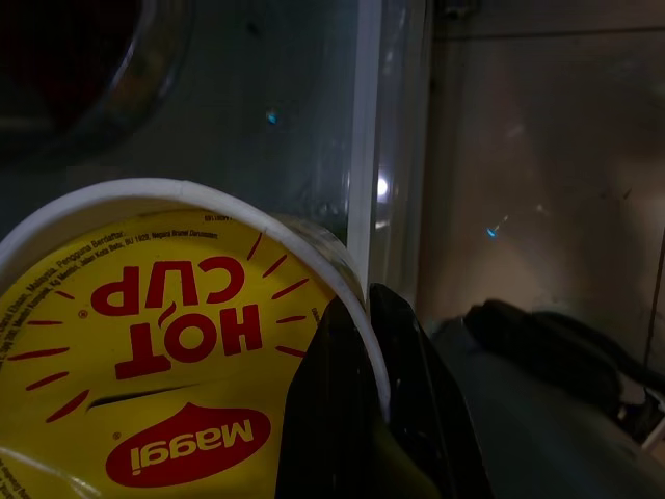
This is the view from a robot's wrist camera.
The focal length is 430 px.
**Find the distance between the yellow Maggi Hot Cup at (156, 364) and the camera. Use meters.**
0.103 metres

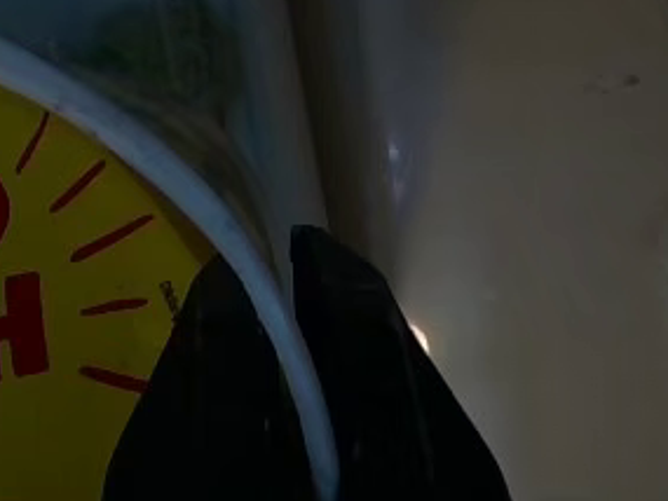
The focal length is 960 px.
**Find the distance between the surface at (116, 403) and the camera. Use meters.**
0.104 metres

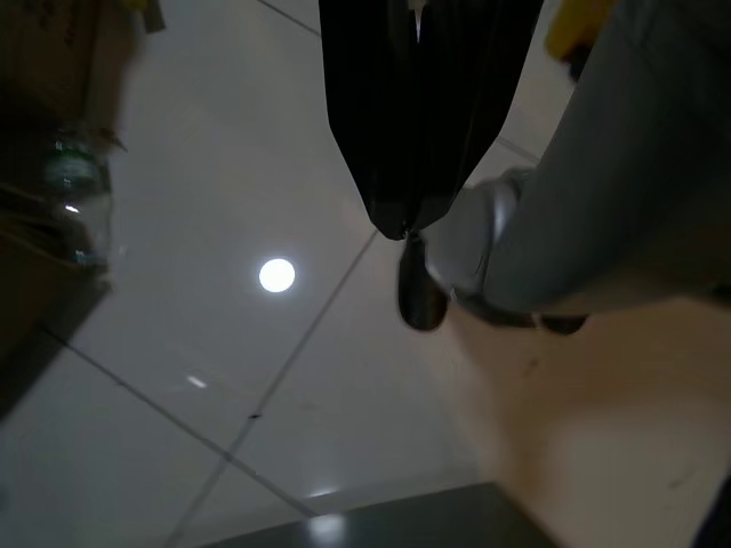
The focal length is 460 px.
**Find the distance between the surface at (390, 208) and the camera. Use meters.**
0.088 metres

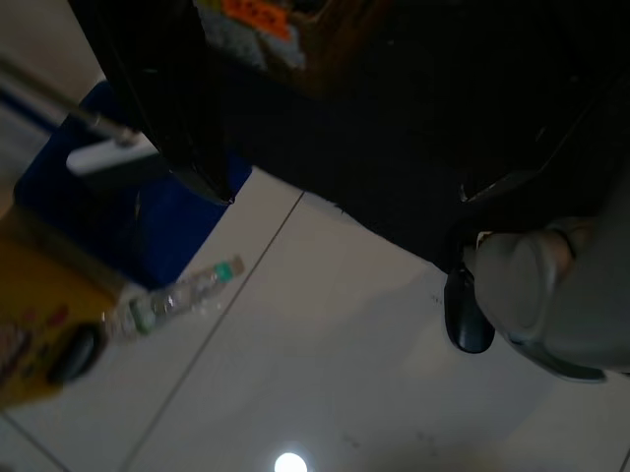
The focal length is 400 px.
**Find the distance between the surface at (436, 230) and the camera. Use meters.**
0.646 metres

